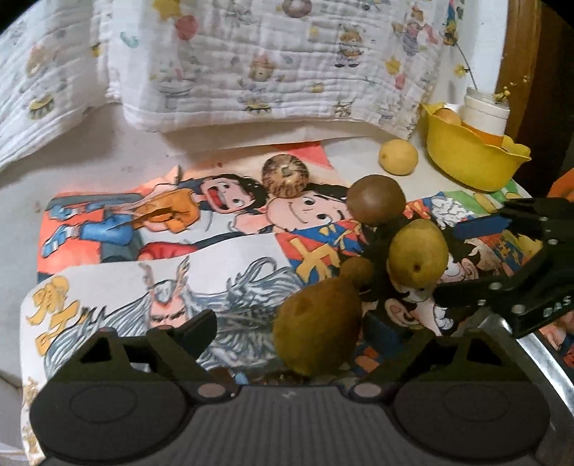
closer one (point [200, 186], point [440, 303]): point [440, 303]
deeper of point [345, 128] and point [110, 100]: point [345, 128]
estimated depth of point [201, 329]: 4.7 inches
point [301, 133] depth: 13.1 inches
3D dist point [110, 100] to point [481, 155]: 19.2 inches
